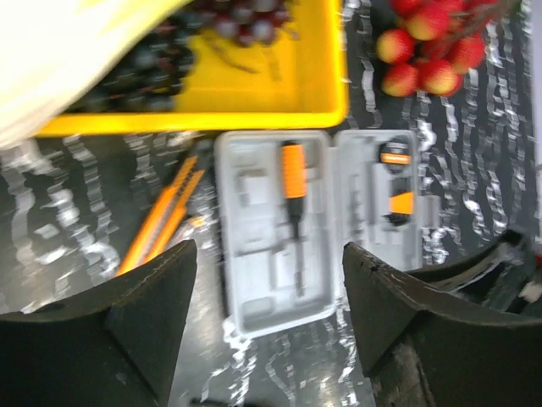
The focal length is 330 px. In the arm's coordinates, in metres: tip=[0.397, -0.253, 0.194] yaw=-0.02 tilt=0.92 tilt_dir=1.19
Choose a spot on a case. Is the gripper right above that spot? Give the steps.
Case: at (362, 199)
Spot straight below the gripper: (191, 222)
Offset right in the image ≈ 0.199 m
Offset up in the image ≈ 0.023 m
Image right, in the arm's axes = (cos(yaw), sin(yaw)) = (cos(-0.02), sin(-0.02)) = (1.000, -0.020)
Image up, in the arm's axes = (-sin(yaw), cos(yaw)) = (0.020, 1.000)
Move = offset right * image right + offset up * image up = 0.199 * (1.000, -0.020) + 0.023 * (0.020, 1.000) = (0.199, 0.019) m
Target = tip + move = (0.397, -0.253) + (0.199, 0.019) = (0.596, -0.234) m
Distance to move = sqrt(0.199^2 + 0.019^2) = 0.200 m
Lined up (within 0.02 m)? 0.200 >= 0.02, so no
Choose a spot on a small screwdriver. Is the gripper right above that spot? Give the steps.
Small screwdriver: at (294, 177)
Spot straight below the gripper: (191, 222)
Offset right in the image ≈ 0.100 m
Offset up in the image ≈ 0.044 m
Image right, in the arm's axes = (cos(yaw), sin(yaw)) = (cos(-0.02), sin(-0.02)) = (1.000, -0.020)
Image up, in the arm's axes = (-sin(yaw), cos(yaw)) = (0.020, 1.000)
Move = offset right * image right + offset up * image up = 0.100 * (1.000, -0.020) + 0.044 * (0.020, 1.000) = (0.101, 0.042) m
Target = tip + move = (0.397, -0.253) + (0.101, 0.042) = (0.498, -0.211) m
Distance to move = sqrt(0.101^2 + 0.042^2) = 0.109 m
Lined up (within 0.02 m)? 0.109 >= 0.02, so no
